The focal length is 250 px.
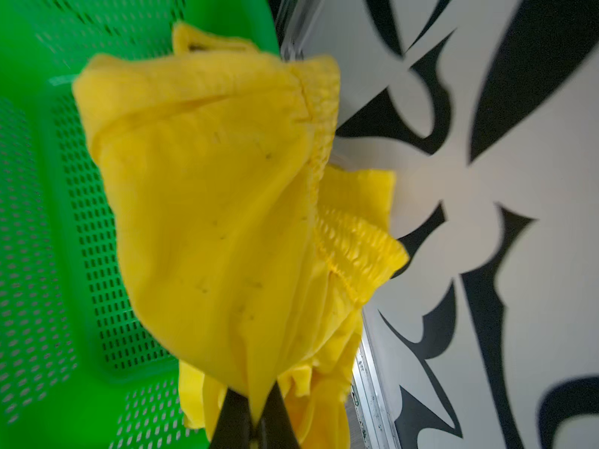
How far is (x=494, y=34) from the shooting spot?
0.580 feet

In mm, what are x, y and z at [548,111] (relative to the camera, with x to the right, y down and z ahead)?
(137, -59, 165)

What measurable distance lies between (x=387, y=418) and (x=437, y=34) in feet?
1.412

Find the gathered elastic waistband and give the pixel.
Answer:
(345, 249)

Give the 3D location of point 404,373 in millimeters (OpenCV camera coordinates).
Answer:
(131, 180, 346)

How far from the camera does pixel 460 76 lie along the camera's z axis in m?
0.201

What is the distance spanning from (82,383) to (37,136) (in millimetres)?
213

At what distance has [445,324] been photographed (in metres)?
0.268

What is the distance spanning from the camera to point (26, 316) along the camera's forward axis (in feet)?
0.513

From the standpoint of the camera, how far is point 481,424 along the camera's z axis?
260 mm

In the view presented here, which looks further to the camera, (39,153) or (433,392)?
(433,392)

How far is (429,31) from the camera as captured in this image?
0.212 metres

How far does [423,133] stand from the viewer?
0.237m

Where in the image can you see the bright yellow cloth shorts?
[213,217]

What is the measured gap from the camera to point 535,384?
8.27 inches

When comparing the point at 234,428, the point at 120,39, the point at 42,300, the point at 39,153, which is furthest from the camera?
the point at 120,39

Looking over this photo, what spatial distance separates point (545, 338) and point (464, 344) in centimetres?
6.9

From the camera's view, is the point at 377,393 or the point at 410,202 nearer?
the point at 410,202

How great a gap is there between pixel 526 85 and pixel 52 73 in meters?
0.369
